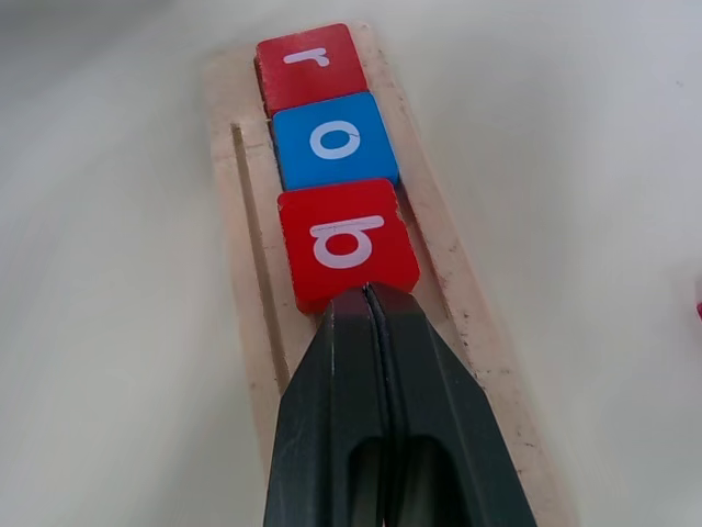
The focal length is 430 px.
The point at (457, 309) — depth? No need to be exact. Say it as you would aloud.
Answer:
one hundred nine millimetres
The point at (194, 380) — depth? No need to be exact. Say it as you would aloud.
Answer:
one hundred seventeen millimetres
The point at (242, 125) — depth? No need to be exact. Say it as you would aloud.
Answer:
one hundred forty-one millimetres
